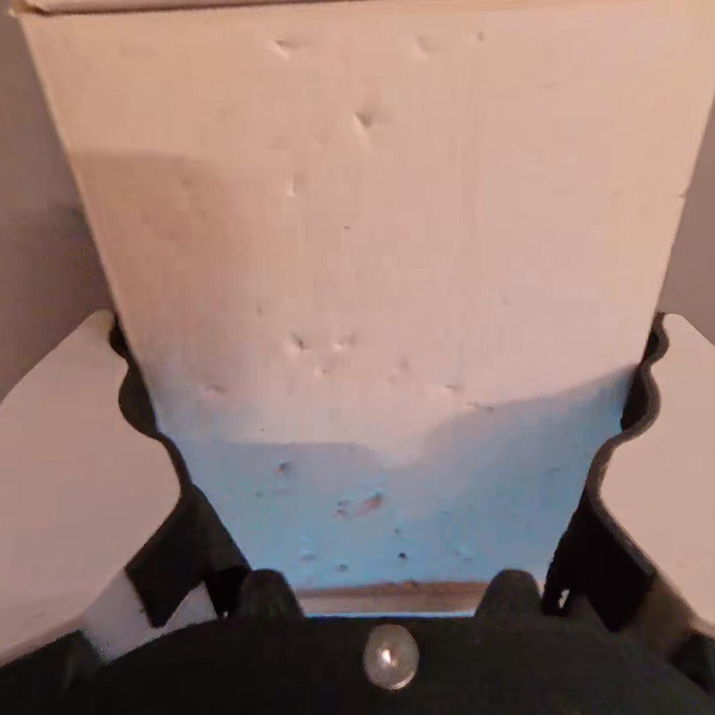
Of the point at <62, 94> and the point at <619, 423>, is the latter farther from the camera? Yes.
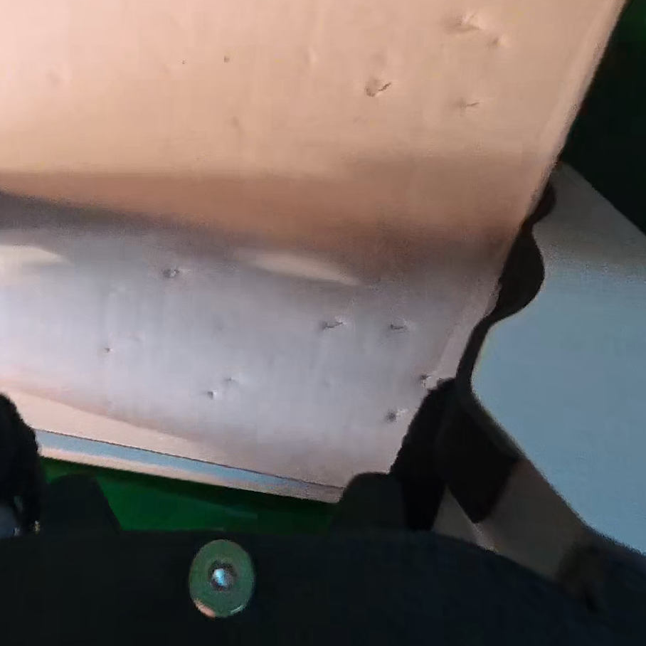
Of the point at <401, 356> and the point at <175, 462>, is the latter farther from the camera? Yes.
